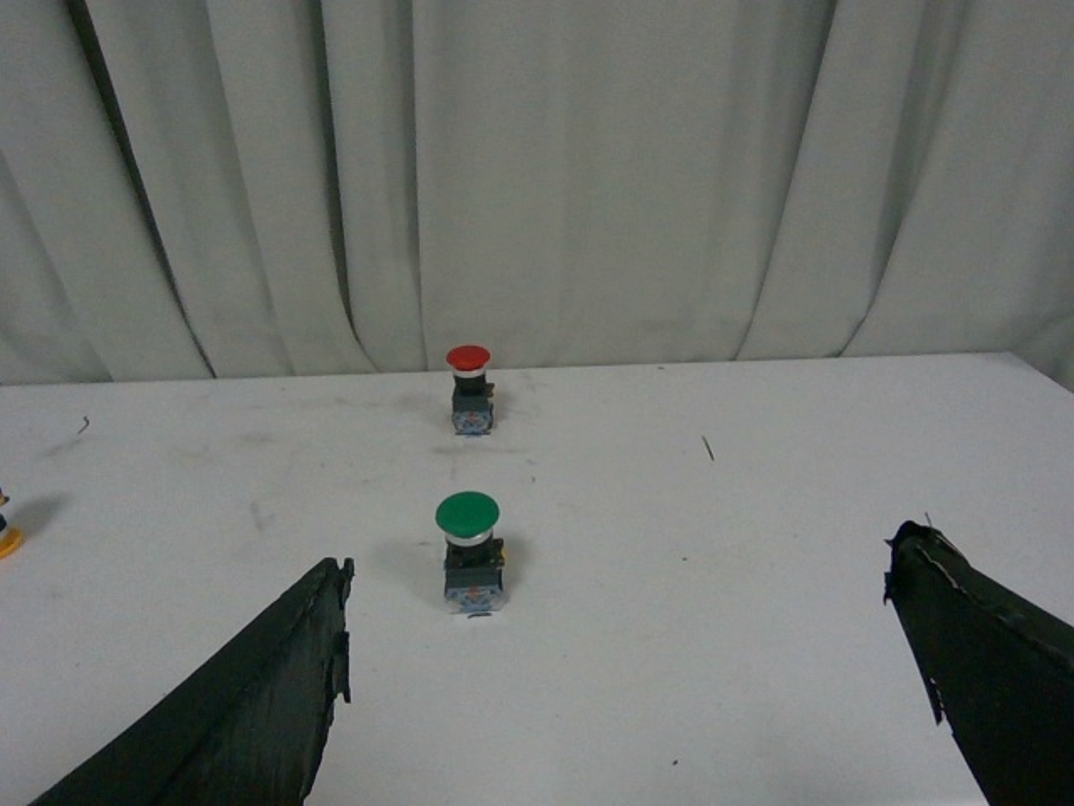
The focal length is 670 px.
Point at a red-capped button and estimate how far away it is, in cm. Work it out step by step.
Location: (472, 356)
Edges: (447, 358), (489, 358)
Apparent size = 489 - 447 = 42 px
Real size ≈ 3.7 cm
Distance = focal length · real size / apparent size = 670 · 3.7 / 42 = 59.0 cm
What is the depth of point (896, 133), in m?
0.576
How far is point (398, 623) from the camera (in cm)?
42.4
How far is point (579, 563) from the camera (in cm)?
46.9
